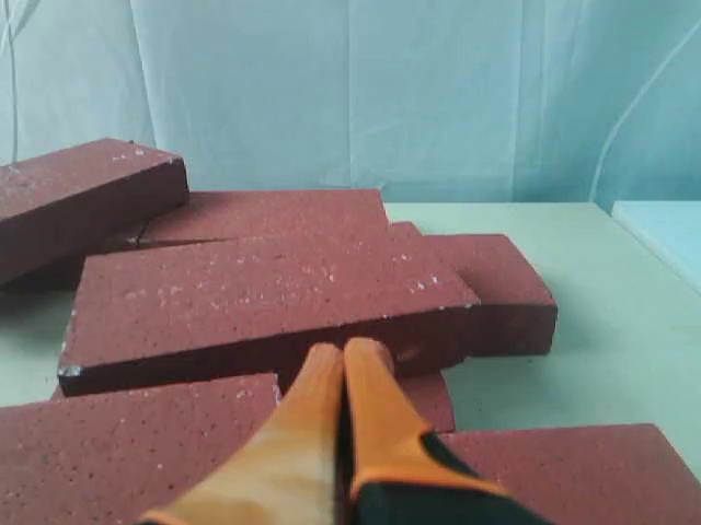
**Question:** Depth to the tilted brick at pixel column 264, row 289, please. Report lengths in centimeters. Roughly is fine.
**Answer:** That's 34 cm.

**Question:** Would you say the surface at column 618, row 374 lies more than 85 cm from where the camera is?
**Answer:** No.

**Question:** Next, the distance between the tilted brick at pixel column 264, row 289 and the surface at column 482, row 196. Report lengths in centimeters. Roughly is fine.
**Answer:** About 45 cm.

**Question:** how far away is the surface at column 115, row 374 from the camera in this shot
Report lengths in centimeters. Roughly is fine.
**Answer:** Looks like 29 cm.

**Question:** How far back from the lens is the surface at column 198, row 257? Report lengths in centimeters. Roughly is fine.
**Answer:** It's roughly 37 cm from the lens.

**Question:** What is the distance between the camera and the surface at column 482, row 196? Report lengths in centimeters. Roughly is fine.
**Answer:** That's 72 cm.

